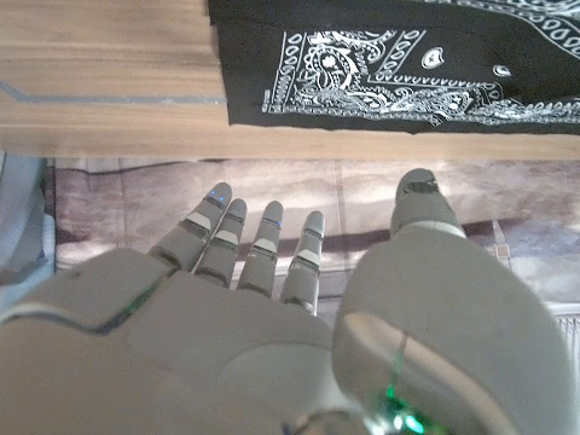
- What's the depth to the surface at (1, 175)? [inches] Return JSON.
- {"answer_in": 18.8}
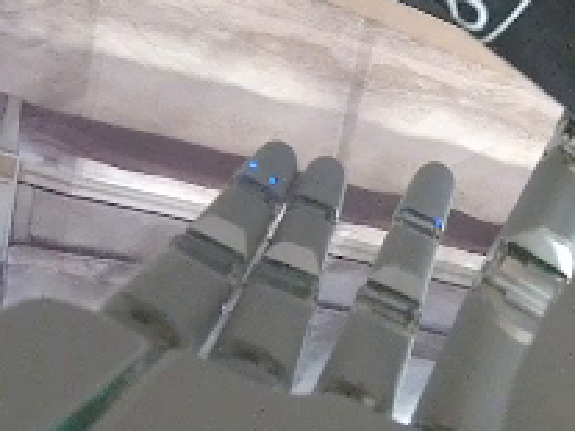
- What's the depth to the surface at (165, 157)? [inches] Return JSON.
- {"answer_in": 24.3}
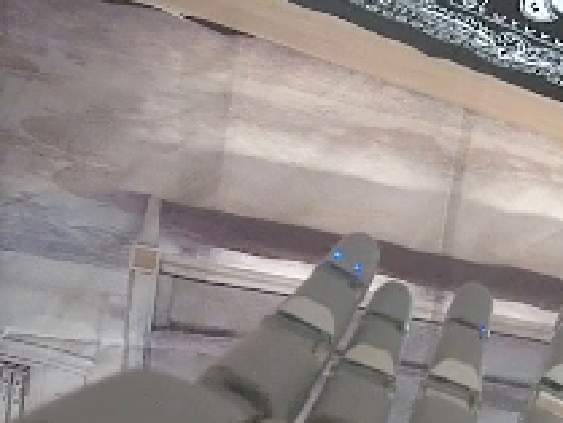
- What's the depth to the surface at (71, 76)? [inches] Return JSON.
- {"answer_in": 28.5}
